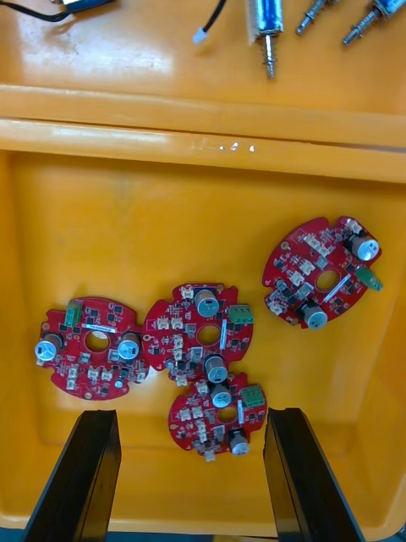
How far does the tray near (321,271) lie from the point of view of this shot?
a. 14.9 cm
b. 25.0 cm
c. 42.1 cm
b.
which of point (128,295) and point (189,65) does the camera see from farther away
a. point (128,295)
b. point (189,65)
a.
At what distance from the camera does point (216,497) appear?
a. 57.9 cm
b. 28.4 cm
b.
Does point (126,306) sit beyond the 40 cm mark from the camera?
a. Yes
b. No
b.
For this image, determine the depth of point (355,105).
a. 12.5 cm
b. 4.1 cm
c. 7.2 cm
d. 22.0 cm
d.
How far is point (359,101) from where the picture was taken?
a. 30.9 cm
b. 21.9 cm
b.
Find the depth of point (388,227).
a. 12.1 cm
b. 17.4 cm
c. 35.9 cm
d. 25.0 cm
d.
